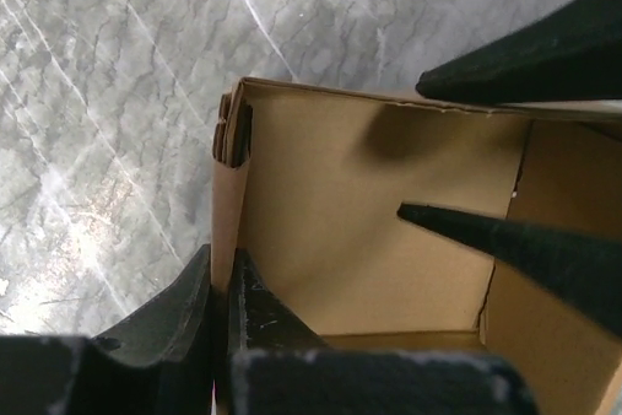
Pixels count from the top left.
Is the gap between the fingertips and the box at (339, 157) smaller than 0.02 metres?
No.

